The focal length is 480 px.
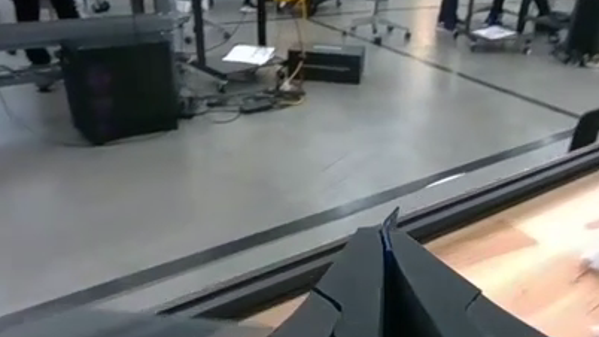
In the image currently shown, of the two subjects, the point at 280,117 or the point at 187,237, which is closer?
the point at 187,237

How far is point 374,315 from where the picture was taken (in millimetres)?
67

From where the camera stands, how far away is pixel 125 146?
8.164 feet

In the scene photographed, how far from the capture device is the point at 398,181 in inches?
85.26

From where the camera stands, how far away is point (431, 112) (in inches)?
114.22

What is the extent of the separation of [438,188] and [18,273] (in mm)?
1629

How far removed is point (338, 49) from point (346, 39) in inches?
38.74

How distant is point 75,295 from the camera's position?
1.563 metres

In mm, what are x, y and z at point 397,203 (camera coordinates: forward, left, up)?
(2009, -414, -147)

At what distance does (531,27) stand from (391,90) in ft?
6.697

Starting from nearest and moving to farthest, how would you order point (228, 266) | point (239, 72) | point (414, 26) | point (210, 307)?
point (210, 307) → point (228, 266) → point (239, 72) → point (414, 26)

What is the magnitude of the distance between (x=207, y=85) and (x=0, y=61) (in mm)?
1268

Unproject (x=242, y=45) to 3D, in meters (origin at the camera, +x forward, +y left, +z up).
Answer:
(3.740, 0.429, 0.942)

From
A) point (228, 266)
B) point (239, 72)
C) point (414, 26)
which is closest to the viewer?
point (228, 266)

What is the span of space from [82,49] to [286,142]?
1033 millimetres

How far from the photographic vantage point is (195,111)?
287.1 cm

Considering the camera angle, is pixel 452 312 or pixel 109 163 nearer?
pixel 452 312

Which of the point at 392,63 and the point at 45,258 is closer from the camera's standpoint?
the point at 45,258

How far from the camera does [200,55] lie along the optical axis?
10.485ft

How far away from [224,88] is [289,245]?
1639mm

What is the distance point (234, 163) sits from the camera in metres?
2.335

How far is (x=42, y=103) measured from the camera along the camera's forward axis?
9.842 ft

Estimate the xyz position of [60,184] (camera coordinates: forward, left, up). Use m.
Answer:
(2.178, 1.033, -0.068)
